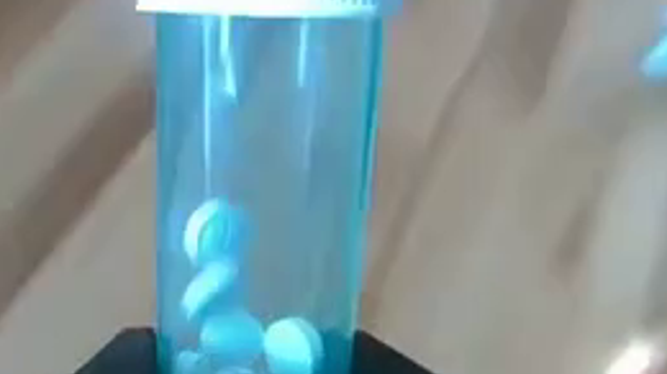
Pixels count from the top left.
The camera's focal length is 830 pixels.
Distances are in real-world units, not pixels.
Q: Please estimate how far the point at x=101, y=257 lies from the point at x=191, y=111.
A: That's roughly 16 cm.
Q: Please estimate how far the point at x=16, y=65 lies from the point at x=552, y=3.
A: That's roughly 30 cm.
Q: Please estimate how far the point at x=206, y=157 lies from the point at x=575, y=11.
A: That's roughly 41 cm.
Q: What's the range from the camera to the point at x=101, y=257?
A: I'd say 23 cm.
Q: Camera-to-point at x=575, y=11 range?
A: About 46 cm.
